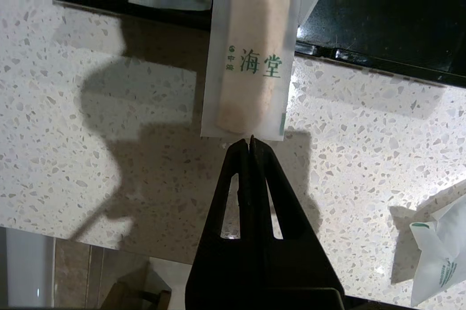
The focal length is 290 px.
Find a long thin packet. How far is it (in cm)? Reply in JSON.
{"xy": [249, 67], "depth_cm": 11.6}
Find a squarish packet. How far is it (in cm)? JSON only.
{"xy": [461, 235], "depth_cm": 15.7}
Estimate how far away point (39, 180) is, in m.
0.186
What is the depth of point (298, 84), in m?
0.164
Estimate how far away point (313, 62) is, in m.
0.161
